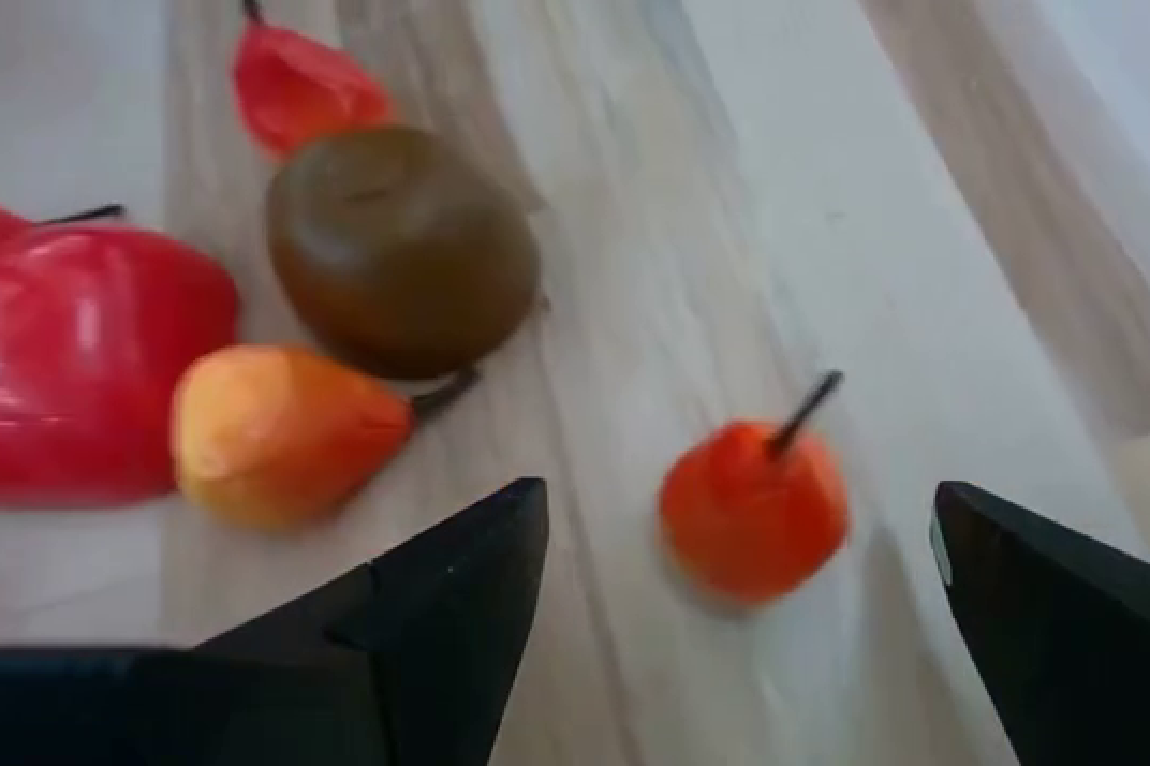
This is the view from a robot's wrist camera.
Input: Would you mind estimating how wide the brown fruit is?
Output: 49 mm.
